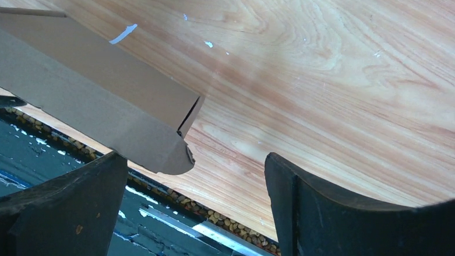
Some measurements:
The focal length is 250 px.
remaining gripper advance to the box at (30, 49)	2.5 cm
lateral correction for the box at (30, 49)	left
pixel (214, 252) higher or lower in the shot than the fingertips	lower
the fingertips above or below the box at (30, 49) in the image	below
